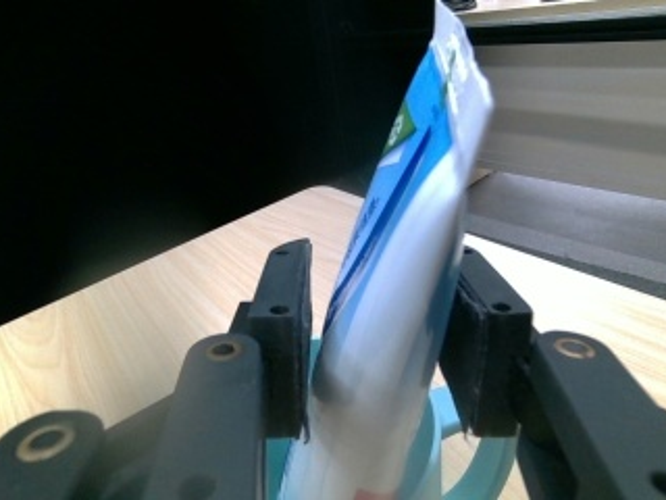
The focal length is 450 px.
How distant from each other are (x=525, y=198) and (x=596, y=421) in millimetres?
2078

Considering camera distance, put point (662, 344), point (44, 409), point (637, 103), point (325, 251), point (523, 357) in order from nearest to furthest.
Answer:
point (523, 357), point (662, 344), point (44, 409), point (325, 251), point (637, 103)

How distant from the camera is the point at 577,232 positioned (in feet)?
5.464

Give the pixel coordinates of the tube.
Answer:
(411, 240)

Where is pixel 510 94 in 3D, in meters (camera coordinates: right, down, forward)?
(0.579, -0.505, 1.470)

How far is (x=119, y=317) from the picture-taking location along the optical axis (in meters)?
0.400

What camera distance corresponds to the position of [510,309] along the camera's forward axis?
2.96 inches

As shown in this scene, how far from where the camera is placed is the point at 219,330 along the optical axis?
1.183ft

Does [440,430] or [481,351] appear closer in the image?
[481,351]

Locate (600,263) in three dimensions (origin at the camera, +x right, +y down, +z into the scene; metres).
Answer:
(0.878, 0.044, 1.483)

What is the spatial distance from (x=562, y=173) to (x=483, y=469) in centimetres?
149.8

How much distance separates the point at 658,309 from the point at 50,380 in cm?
43.8

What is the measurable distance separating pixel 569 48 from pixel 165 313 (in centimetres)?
136.1

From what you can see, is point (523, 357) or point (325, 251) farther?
point (325, 251)

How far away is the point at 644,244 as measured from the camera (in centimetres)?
152.4

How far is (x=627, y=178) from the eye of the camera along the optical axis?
132.1cm

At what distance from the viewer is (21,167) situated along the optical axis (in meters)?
0.709

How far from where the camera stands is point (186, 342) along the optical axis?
353mm
